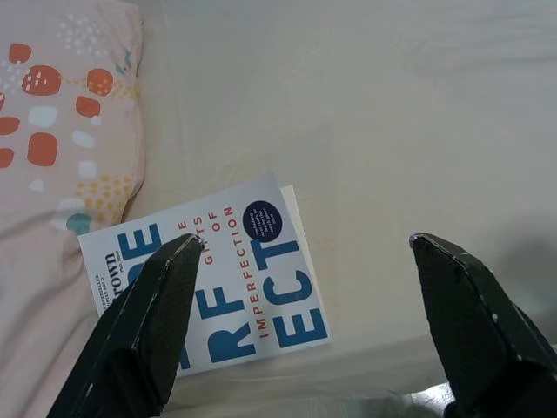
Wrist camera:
In this photo, does the book at (218, 279) lie less than 0.5 meters from the point the shot was taken from? Format: JSON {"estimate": true}
Along the viewing direction, how far away is point (320, 43) in m? Format: JSON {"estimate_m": 0.426}
In this picture, how far from the camera is point (265, 84) in m? Format: JSON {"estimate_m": 0.419}
For this photo, is point (171, 327) or point (207, 216) closer to the camera? Format: JSON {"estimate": "point (171, 327)"}
What distance separates point (293, 18) from the camera in m? Format: JSON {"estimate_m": 0.455}
I want to know how far point (260, 387) is from the camera. Report lengths in m. Format: JSON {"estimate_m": 0.312}
what depth is point (503, 198) at
Report lengths in m. Format: JSON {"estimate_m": 0.306}
